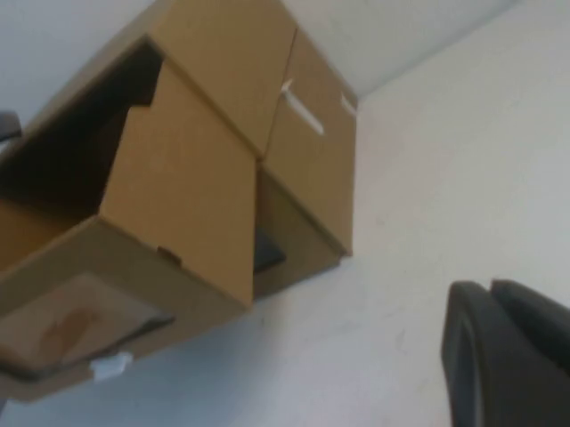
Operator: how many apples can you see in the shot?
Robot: There are zero apples in the shot.
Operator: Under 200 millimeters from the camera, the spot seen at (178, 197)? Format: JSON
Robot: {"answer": false}
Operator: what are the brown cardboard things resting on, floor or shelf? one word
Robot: Floor
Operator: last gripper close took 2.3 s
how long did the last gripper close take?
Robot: 2.3 s
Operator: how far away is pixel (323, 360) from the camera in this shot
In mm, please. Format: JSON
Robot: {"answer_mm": 461}
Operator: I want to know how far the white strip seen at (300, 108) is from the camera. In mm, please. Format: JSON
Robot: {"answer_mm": 591}
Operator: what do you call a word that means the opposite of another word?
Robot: It's called an antonym.
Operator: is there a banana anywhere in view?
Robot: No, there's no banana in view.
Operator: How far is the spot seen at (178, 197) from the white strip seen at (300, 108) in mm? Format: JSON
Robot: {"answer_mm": 271}
